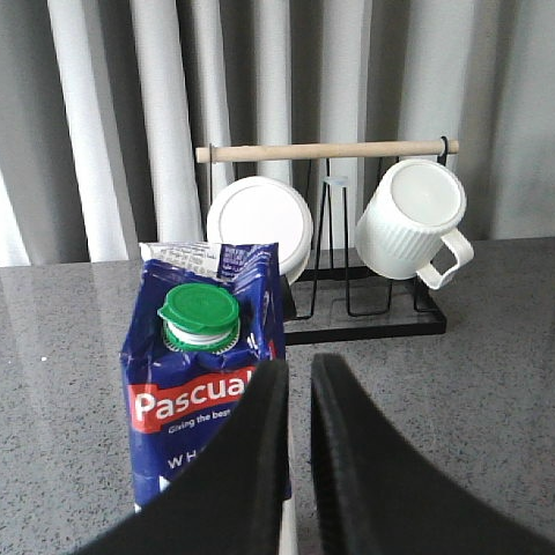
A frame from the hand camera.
Q: How wide is the cup at column 412, row 214 from the gripper's point of view?
1) 19.7 cm
2) 5.1 cm
3) 10.0 cm
4) 38.8 cm
A: 3)
